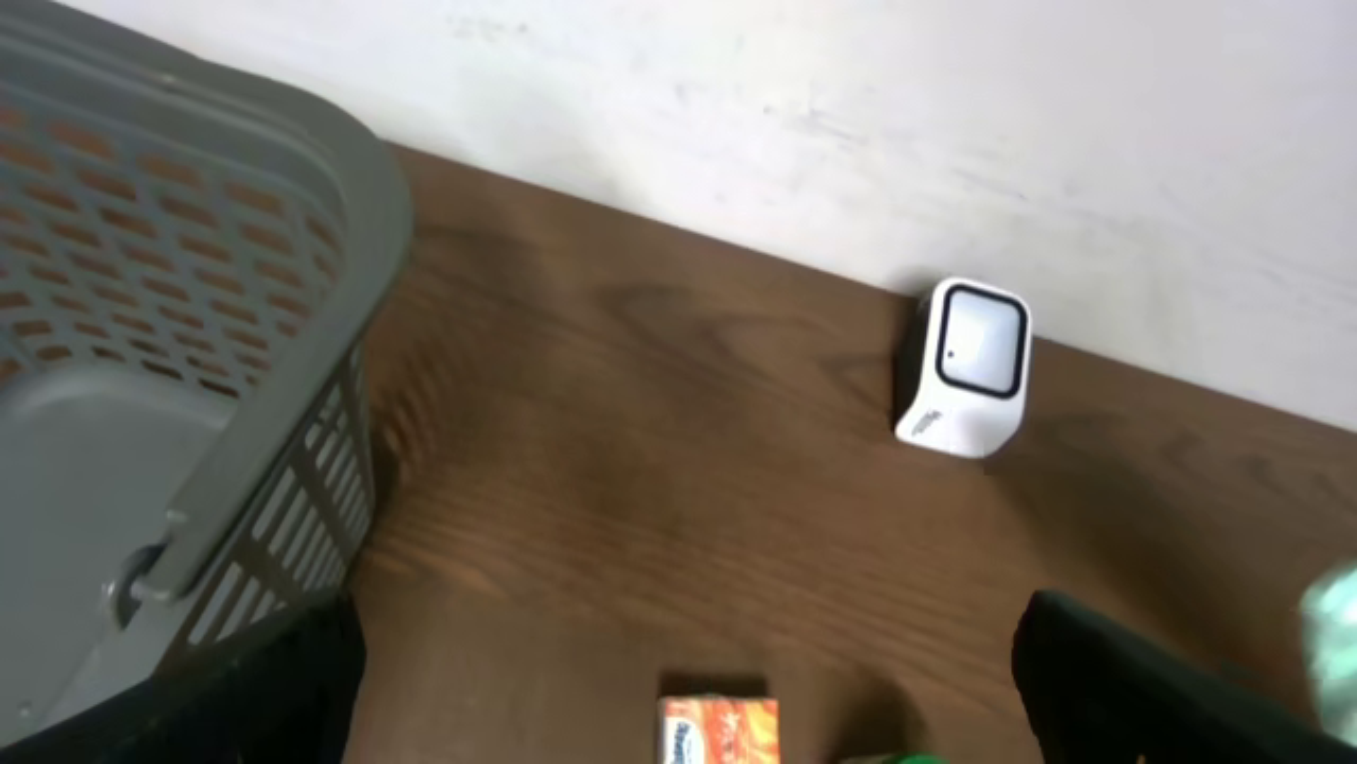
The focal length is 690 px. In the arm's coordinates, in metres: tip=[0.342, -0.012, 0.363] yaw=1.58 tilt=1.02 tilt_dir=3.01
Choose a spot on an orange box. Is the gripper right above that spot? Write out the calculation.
Orange box: pixel (717, 731)
Where the gripper would land: (532, 758)
Error right in the image ≈ 0.103 m
Error up in the image ≈ 0.015 m
Image right, in the arm's axes = (cos(yaw), sin(yaw)) = (cos(1.58), sin(1.58)) = (-0.009, 1.000)
Image up, in the arm's axes = (-sin(yaw), cos(yaw)) = (-1.000, -0.009)
Move = error right × image right + error up × image up = 0.103 × (-0.009, 1.000) + 0.015 × (-1.000, -0.009) = (-0.016, 0.103) m
Goal = tip + move = (0.342, -0.012) + (-0.016, 0.103) = (0.326, 0.091) m
Distance to move = √((-0.016)² + 0.103²) = 0.104 m
Lined up (within 0.02 m)? 0.104 ≥ 0.02, so no
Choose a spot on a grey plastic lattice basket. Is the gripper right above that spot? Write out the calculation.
Grey plastic lattice basket: pixel (204, 198)
Where the gripper would land: (532, 758)
Error right in the image ≈ -0.173 m
Error up in the image ≈ 0.194 m
Image right, in the arm's axes = (cos(yaw), sin(yaw)) = (cos(1.58), sin(1.58)) = (-0.009, 1.000)
Image up, in the arm's axes = (-sin(yaw), cos(yaw)) = (-1.000, -0.009)
Move = error right × image right + error up × image up = -0.173 × (-0.009, 1.000) + 0.194 × (-1.000, -0.009) = (-0.192, -0.175) m
Goal = tip + move = (0.342, -0.012) + (-0.192, -0.175) = (0.150, -0.187) m
Distance to move = √((-0.192)² + (-0.175)²) = 0.260 m
Lined up (within 0.02 m)? 0.260 ≥ 0.02, so no
